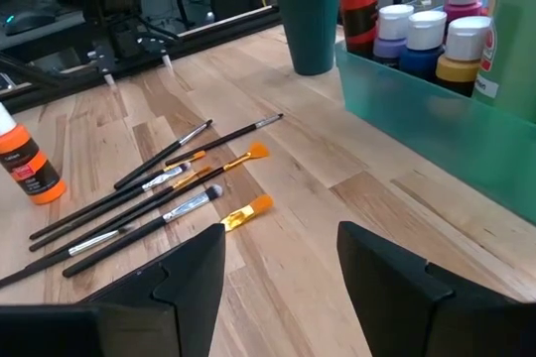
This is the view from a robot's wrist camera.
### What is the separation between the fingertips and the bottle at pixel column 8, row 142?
About 289 mm.

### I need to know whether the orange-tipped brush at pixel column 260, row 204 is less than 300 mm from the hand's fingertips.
Yes

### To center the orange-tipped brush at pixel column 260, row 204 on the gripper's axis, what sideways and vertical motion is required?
8 mm to the left, 52 mm down.

